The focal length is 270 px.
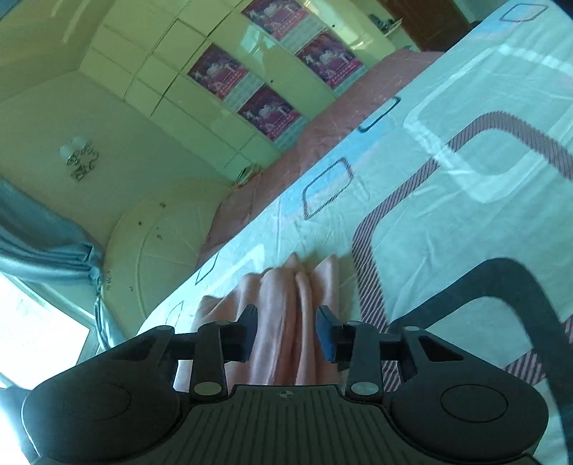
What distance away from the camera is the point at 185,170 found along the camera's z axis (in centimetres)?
227.2

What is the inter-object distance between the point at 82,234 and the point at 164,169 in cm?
114.3

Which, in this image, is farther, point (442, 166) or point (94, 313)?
point (94, 313)

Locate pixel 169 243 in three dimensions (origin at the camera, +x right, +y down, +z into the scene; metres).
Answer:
(-0.798, -0.028, 1.693)

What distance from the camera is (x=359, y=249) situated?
0.988ft

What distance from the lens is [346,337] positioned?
95 millimetres

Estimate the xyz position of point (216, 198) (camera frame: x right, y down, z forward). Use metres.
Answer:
(-0.647, -0.444, 2.364)

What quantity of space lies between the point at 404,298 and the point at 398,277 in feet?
0.083

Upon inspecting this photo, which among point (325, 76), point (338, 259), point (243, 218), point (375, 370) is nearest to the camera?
point (375, 370)

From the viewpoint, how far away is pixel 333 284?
0.284m

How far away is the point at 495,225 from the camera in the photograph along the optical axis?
169 millimetres

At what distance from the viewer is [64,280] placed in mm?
1053

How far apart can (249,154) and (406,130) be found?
2.394 meters

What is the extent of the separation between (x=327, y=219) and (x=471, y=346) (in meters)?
0.274

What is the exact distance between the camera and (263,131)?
2378mm

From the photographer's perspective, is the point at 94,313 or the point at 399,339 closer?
the point at 399,339

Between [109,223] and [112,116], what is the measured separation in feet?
4.028

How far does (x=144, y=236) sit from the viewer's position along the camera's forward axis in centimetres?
156.3

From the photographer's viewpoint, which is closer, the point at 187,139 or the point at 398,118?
the point at 398,118

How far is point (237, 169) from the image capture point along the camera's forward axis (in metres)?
2.663

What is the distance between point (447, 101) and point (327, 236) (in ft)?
0.891

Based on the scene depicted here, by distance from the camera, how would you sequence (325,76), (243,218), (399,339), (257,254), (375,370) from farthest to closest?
(325,76)
(243,218)
(257,254)
(399,339)
(375,370)

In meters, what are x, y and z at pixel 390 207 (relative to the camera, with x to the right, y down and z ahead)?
(0.119, -0.045, 0.292)
